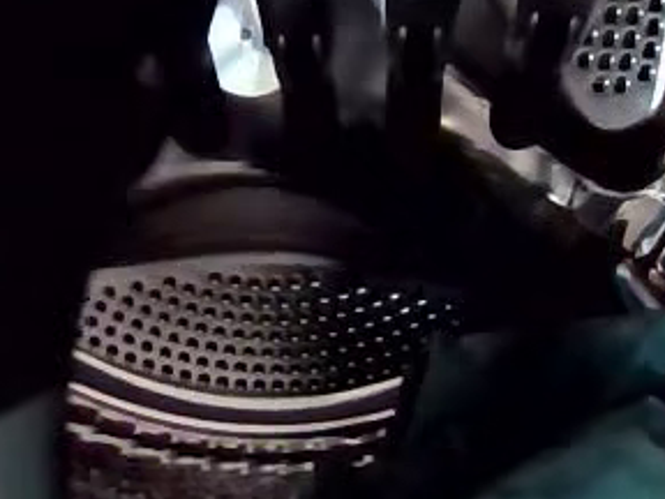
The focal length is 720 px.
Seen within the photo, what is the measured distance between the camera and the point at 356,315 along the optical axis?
0.508 metres

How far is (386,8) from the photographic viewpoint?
0.131m

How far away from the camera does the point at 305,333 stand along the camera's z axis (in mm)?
520

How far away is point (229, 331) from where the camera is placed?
52.6 centimetres

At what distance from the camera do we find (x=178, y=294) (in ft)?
1.721

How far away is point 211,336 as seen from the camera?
52.9 centimetres

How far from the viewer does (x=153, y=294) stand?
1.722ft

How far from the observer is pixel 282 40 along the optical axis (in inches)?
5.37

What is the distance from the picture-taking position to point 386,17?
134 millimetres
